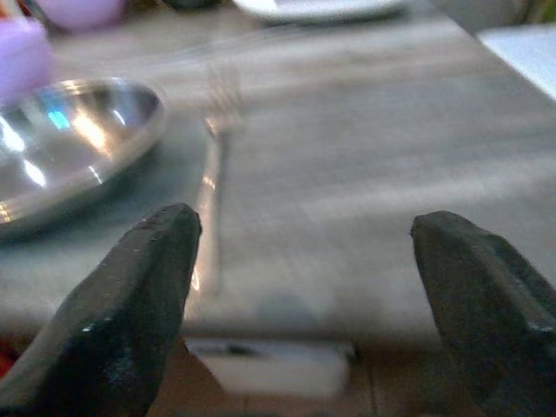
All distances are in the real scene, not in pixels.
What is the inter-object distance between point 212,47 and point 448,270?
0.391 metres

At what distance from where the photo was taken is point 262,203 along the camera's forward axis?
0.646ft

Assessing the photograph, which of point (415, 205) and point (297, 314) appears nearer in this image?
point (297, 314)

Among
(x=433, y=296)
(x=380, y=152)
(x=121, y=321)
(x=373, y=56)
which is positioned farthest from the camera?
(x=373, y=56)

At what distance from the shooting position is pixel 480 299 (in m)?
0.072

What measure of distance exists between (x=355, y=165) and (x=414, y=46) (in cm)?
19.6

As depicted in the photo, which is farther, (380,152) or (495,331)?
(380,152)

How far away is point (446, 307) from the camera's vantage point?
85 mm

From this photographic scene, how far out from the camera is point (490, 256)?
68 millimetres

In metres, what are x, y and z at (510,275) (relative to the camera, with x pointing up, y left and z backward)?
(-0.013, -0.042, -0.063)

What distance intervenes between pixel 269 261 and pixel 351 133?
0.115 metres

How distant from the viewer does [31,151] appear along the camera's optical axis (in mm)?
229

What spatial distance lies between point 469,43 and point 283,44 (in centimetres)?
18.0

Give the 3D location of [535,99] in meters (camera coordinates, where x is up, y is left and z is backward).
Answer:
(0.070, -0.172, -0.235)

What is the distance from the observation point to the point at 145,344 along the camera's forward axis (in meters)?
0.068

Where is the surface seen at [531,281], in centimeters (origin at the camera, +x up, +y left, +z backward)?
(-1.4, -4.5, -6.3)

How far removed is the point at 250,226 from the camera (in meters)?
0.186

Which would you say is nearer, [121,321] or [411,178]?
[121,321]

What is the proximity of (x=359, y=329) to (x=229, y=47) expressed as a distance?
0.348 m

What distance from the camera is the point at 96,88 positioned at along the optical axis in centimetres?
23.7

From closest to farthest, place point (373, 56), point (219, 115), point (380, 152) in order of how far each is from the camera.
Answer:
point (380, 152) < point (219, 115) < point (373, 56)

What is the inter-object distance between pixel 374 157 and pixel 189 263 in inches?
6.02

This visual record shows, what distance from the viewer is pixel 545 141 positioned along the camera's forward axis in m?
0.200
